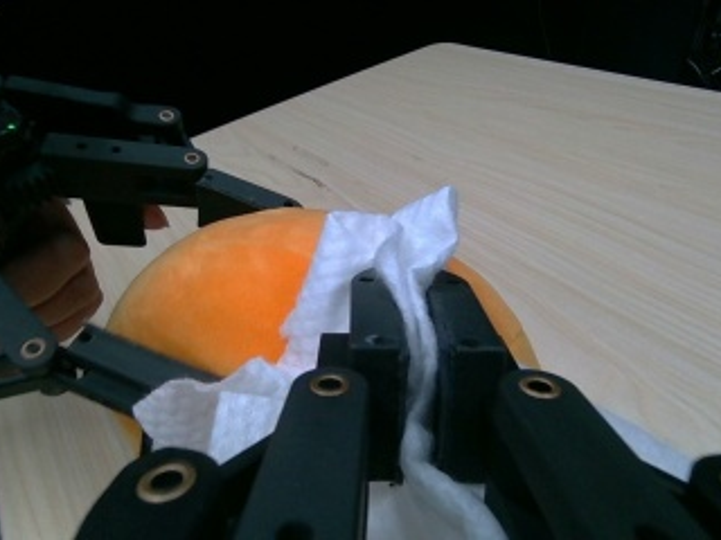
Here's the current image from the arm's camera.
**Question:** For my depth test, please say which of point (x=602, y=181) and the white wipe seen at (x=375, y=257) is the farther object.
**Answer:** point (x=602, y=181)

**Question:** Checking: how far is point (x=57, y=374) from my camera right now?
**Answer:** about 4.6 in

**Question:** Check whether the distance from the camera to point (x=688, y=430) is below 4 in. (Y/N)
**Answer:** N

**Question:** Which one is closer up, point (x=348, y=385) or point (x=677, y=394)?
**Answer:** point (x=348, y=385)

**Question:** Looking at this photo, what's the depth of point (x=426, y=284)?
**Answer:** about 4.1 in

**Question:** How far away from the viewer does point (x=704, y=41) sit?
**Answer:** about 59.4 in

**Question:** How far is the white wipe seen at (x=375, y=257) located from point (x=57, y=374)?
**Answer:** about 3.2 in

